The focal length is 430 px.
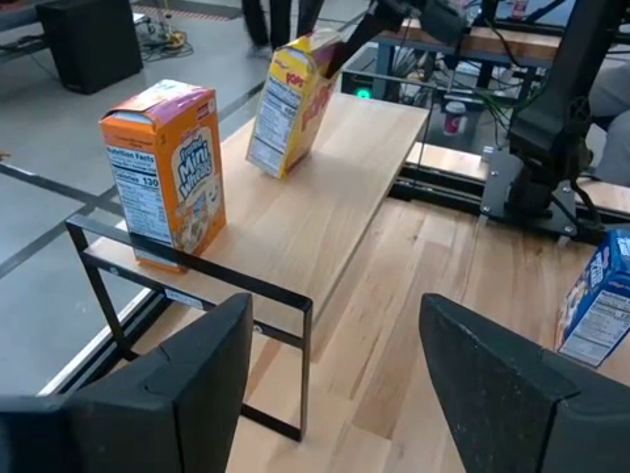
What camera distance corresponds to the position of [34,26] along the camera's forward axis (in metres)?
3.170

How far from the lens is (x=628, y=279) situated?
0.374 metres

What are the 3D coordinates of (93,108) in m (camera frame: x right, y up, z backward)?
(-1.547, 0.895, -2.917)

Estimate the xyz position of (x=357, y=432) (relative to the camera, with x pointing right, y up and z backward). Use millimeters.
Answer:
(38, -177, -382)

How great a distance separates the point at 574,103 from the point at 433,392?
0.373m

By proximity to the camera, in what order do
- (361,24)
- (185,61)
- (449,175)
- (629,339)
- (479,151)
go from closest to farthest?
1. (361,24)
2. (629,339)
3. (449,175)
4. (479,151)
5. (185,61)

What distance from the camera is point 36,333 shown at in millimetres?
1449

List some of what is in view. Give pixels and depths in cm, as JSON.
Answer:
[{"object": "yellow cereal box", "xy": [290, 107], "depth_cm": 36.4}, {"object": "orange-pink cereal box", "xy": [164, 171], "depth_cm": 26.1}]

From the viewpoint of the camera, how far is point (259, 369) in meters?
0.427

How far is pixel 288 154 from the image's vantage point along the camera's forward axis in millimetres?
400

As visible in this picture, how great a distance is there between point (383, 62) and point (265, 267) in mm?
1486

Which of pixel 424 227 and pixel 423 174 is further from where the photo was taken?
pixel 423 174

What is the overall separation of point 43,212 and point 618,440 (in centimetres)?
235.0

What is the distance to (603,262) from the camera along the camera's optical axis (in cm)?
41.2

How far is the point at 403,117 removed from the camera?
21.50 inches

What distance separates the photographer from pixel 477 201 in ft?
2.092

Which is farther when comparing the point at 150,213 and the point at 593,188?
the point at 593,188

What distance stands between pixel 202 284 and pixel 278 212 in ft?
0.345
